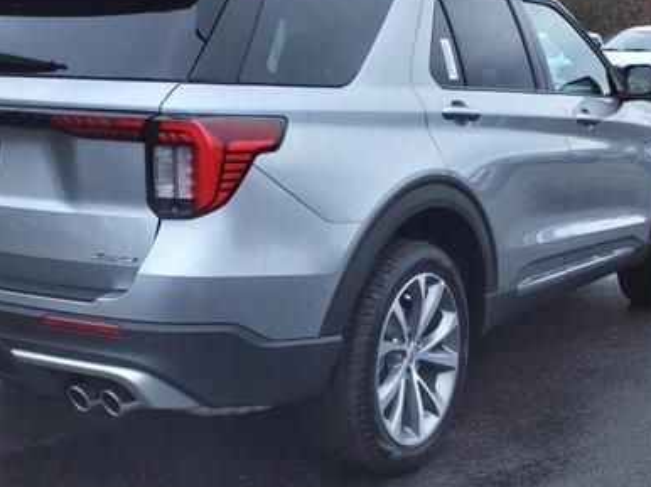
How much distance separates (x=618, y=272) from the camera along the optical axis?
18.1 ft

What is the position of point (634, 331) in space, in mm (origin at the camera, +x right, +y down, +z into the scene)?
(1652, 466, 5497)

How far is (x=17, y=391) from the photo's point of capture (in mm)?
4363

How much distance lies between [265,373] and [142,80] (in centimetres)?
93

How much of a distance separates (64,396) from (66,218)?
0.55 meters

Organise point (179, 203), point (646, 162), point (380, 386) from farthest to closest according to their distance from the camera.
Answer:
point (646, 162) → point (380, 386) → point (179, 203)

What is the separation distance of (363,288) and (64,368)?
980 mm

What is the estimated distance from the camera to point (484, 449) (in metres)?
3.90

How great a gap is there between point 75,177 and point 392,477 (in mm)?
1541

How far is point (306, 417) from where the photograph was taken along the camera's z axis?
11.0 ft

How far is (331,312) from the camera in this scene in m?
3.10

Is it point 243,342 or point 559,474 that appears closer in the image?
point 243,342

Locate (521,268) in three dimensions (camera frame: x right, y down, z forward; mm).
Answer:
(802, 102, 4179)

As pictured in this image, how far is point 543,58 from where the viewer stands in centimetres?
452

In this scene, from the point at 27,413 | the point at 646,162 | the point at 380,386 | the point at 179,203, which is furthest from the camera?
the point at 646,162

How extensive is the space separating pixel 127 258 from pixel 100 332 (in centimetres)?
22

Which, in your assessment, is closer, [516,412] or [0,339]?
[0,339]

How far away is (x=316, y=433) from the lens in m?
3.39

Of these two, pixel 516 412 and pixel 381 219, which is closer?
pixel 381 219

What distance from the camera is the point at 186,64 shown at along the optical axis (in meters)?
2.90

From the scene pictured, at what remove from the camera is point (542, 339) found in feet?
17.5

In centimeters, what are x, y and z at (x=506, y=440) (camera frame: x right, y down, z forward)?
(70, 76, 398)

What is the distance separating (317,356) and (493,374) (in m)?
1.86
